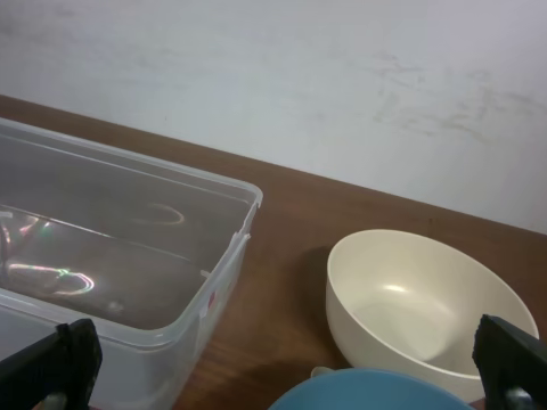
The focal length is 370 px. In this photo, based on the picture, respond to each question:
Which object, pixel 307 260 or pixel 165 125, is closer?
pixel 307 260

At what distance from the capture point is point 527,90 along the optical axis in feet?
1.64

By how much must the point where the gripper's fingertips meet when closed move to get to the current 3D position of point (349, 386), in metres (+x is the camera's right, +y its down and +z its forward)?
(0.044, 0.073, 0.122)

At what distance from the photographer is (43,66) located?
670 mm

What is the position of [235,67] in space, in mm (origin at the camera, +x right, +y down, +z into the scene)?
(-60, -219, 587)

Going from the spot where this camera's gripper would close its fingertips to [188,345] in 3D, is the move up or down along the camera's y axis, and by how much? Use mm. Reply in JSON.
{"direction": "down", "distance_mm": 51}

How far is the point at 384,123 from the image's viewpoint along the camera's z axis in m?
0.57

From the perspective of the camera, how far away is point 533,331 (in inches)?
10.51

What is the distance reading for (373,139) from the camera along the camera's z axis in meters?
0.58

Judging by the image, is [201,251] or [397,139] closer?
[201,251]

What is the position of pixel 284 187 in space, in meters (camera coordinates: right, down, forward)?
(0.017, -0.027, 0.576)

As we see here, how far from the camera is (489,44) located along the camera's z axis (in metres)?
0.49

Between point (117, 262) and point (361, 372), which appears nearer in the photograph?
point (361, 372)

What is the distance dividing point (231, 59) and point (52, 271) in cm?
40.3

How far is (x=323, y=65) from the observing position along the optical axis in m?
0.55

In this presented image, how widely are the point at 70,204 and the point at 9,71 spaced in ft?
1.61

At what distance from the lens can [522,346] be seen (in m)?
0.08

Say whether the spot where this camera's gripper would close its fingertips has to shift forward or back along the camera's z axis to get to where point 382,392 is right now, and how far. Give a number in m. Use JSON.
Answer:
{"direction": "forward", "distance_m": 0.125}

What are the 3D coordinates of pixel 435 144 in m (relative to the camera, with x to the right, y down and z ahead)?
(0.250, -0.094, 0.563)

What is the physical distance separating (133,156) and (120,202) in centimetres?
5.3

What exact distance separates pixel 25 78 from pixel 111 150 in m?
0.50

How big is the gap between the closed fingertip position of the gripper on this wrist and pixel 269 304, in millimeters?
265

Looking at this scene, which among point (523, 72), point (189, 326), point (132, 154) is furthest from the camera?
point (523, 72)

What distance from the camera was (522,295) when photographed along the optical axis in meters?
0.43

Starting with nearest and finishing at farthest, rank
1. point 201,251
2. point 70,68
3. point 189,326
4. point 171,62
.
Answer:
point 189,326
point 201,251
point 171,62
point 70,68

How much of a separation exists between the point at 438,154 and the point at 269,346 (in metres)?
0.42

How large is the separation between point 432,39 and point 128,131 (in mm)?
514
